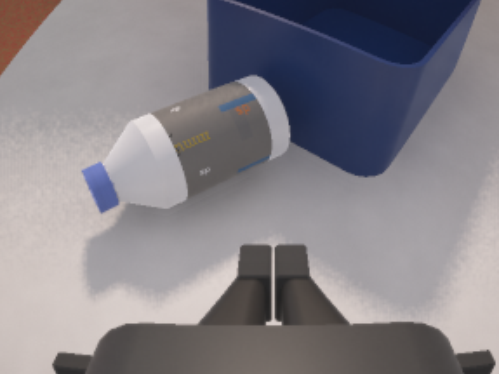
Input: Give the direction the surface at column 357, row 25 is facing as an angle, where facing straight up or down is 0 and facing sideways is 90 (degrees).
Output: 1
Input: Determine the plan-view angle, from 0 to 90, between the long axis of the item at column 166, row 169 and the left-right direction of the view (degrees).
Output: 34
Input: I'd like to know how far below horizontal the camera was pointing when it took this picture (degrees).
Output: 50
